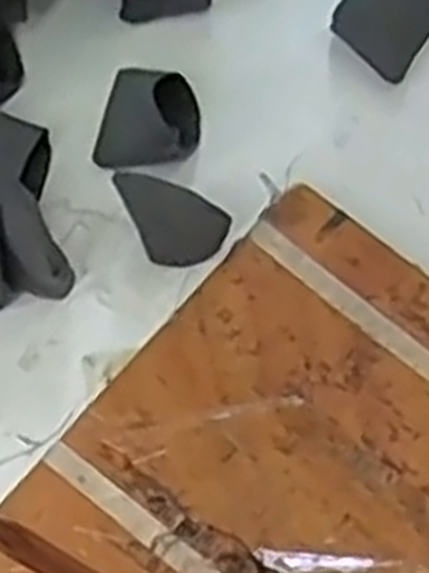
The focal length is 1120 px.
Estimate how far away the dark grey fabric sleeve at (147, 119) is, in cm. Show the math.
Opposite edges: (100, 123), (200, 123)
Real span ≈ 3.7 cm
Span in pixels = 200 - 100 = 100 px
Depth = focal length * real span / span in pixels = 1120 * 3.7 / 100 = 41.4 cm
